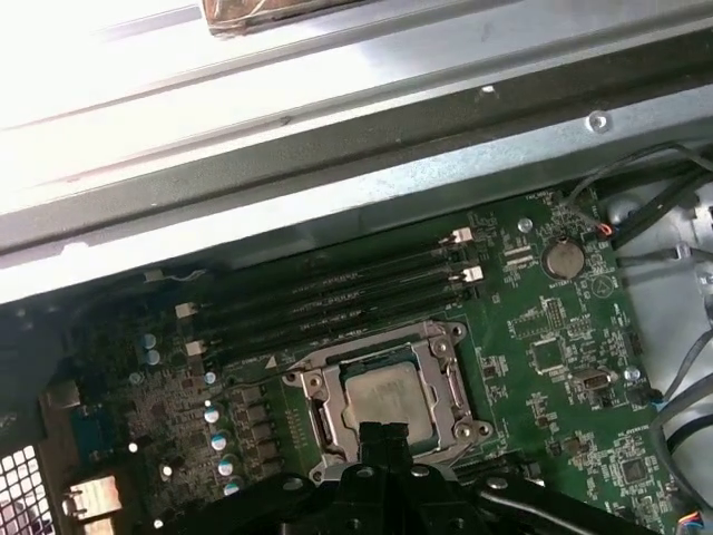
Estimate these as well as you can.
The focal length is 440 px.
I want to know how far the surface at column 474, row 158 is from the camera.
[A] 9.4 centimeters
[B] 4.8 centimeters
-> [A]
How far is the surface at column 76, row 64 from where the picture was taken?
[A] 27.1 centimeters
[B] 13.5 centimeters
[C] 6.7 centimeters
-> [A]
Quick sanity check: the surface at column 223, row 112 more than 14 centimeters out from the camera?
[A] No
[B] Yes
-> [B]
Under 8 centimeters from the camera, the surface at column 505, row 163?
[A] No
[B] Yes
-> [A]
